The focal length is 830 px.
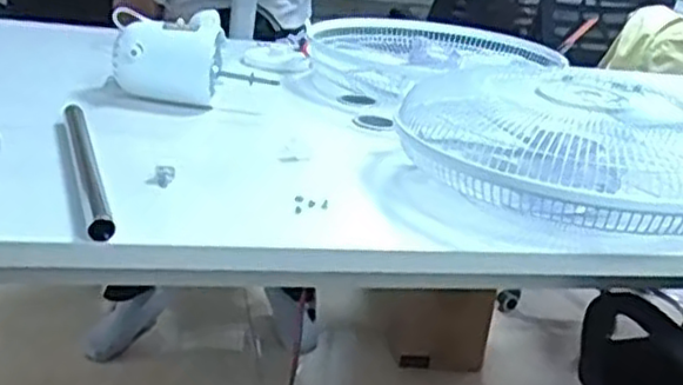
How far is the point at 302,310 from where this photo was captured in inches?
88.91

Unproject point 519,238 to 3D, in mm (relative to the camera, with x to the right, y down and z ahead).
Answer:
(189, 49, 875)

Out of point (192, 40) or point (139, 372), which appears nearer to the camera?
point (192, 40)

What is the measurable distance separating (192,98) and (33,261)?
50.4 centimetres

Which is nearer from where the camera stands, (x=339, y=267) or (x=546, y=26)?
(x=339, y=267)

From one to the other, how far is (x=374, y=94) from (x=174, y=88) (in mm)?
347

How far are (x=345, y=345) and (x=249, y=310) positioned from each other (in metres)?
0.32

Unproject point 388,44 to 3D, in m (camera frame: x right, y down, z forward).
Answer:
(0.092, -0.289, 1.603)

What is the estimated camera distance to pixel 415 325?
2143 millimetres

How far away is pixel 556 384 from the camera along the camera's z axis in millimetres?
2123

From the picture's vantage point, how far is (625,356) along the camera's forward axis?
1209mm

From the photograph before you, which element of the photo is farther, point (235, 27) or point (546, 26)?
point (546, 26)

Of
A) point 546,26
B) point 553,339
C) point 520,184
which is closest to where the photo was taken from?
point 520,184

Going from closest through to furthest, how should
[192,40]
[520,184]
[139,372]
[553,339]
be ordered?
[520,184]
[192,40]
[139,372]
[553,339]

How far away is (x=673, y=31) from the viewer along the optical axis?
2350 millimetres

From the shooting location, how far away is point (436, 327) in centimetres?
213.4

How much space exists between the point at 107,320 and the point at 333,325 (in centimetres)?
58.6

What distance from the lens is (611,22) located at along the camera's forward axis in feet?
9.11

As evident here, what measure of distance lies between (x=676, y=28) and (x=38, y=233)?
77.06 inches

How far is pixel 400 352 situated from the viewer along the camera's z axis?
85.59 inches

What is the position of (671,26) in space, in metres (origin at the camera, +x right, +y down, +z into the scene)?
(0.958, -0.481, 2.357)

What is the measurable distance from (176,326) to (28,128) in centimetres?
109.5

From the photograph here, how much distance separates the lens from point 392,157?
3.605ft
